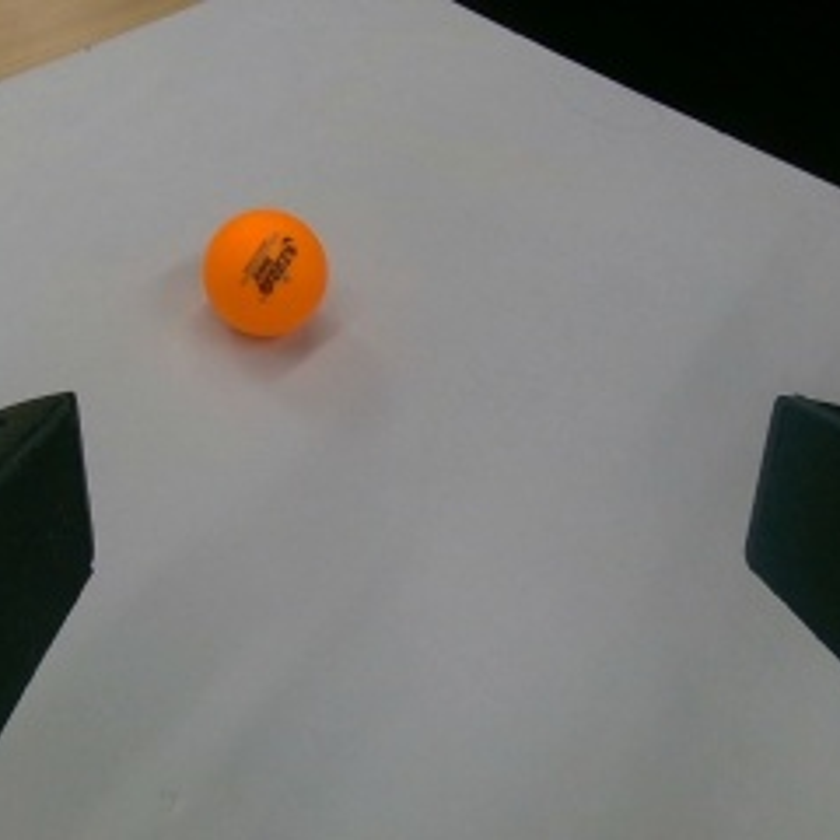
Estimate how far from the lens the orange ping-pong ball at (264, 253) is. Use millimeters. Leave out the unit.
229
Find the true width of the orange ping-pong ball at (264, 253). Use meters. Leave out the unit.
0.038
